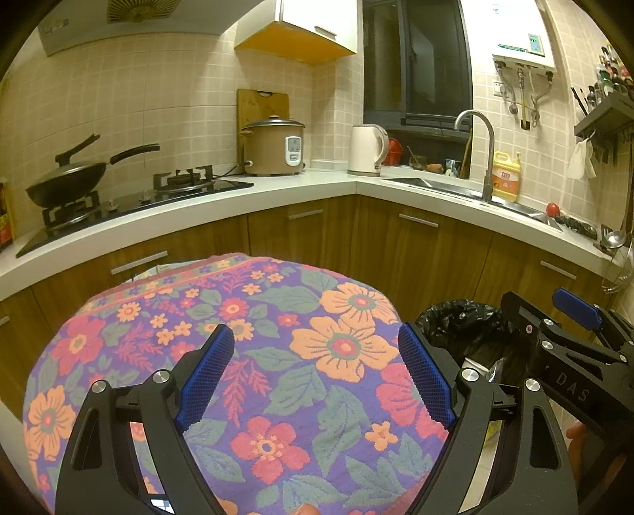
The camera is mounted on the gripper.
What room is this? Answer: A kitchen
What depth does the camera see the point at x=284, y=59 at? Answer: Approx. 1018 mm
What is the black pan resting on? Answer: The black pan is on the gas stove at the left of the counter.
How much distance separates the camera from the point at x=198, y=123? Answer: Approx. 882 mm
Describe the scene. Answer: A kitchen with a curved white counter, wooden lower cabinets and tiled walls is seen through a wide-angle lens. A stove with a black pan, a rice cooker, a kettle and a sink line the counter. In front is a surface covered by a purple floral cloth, with black grippers with blue pads reaching over it.
